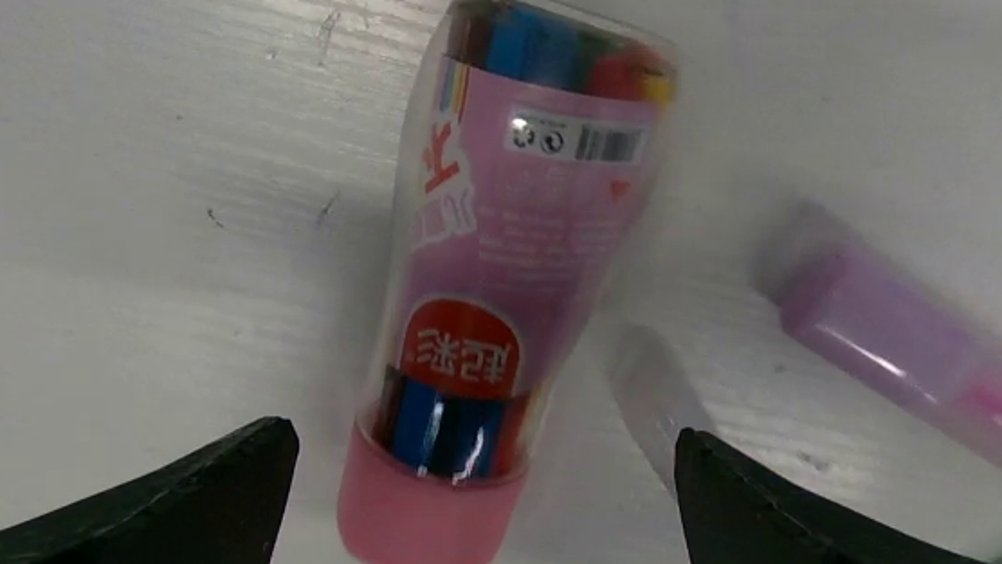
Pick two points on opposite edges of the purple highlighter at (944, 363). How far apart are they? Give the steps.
Physical span ~ 2.6 cm
Opposite edges: (913, 413), (970, 325)
Span in pixels = sqrt((970 - 913)**2 + (413 - 325)**2) = 105 px
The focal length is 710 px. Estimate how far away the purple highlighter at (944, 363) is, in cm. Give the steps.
Depth = focal length * physical span / span in pixels = 710 * 2.6 / 105 = 17.6 cm
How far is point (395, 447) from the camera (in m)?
0.15
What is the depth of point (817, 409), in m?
0.18
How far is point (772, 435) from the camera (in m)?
0.19
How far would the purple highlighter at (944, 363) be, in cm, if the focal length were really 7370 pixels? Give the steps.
Depth = focal length * physical span / span in pixels = 7370 * 2.6 / 105 = 182.5 cm
